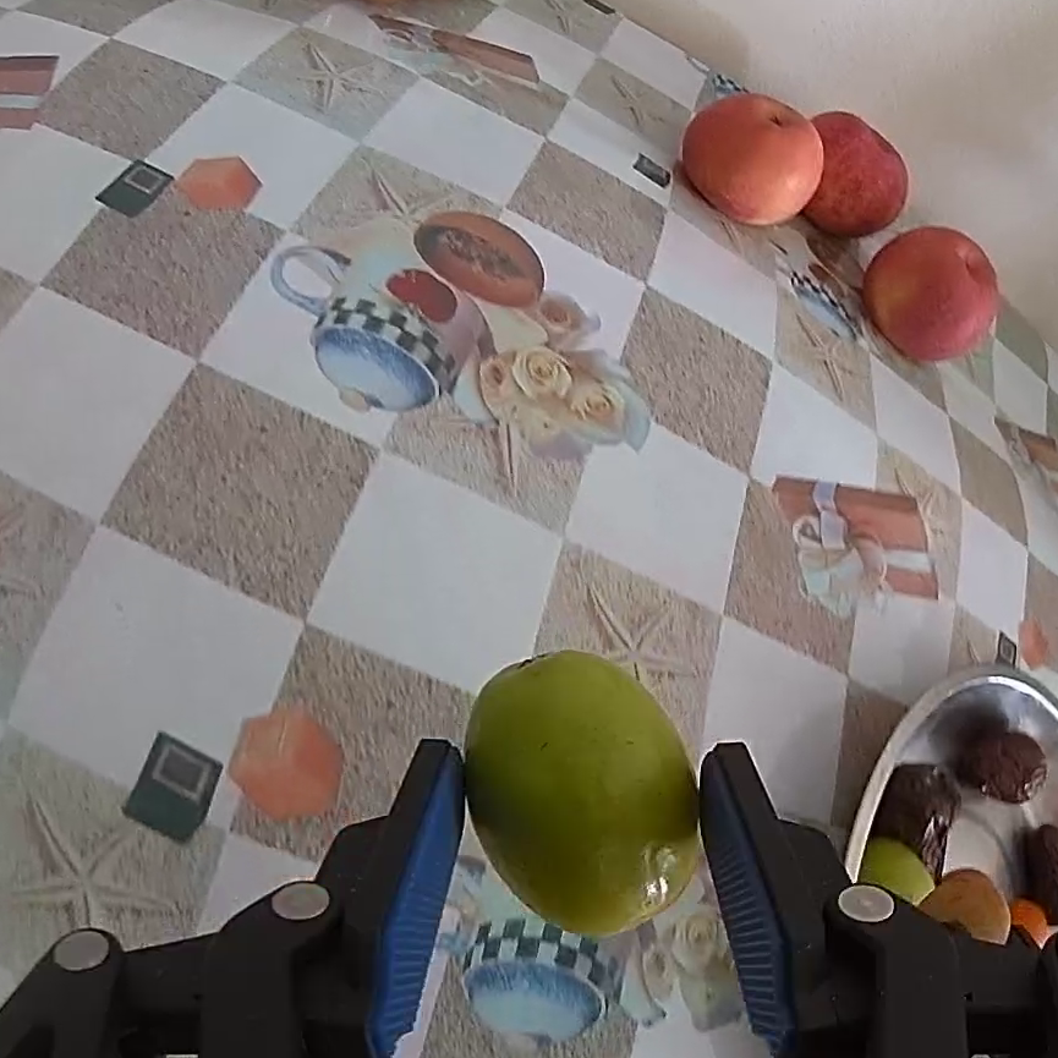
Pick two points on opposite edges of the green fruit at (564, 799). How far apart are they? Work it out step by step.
True size ≈ 3.5 cm
Opposite edges: (481, 841), (682, 740)
Size in the image = √((682 - 481)² + (841 - 740)²) = 225 px
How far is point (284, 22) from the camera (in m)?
0.259
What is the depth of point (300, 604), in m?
0.195
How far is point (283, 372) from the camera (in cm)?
21.5
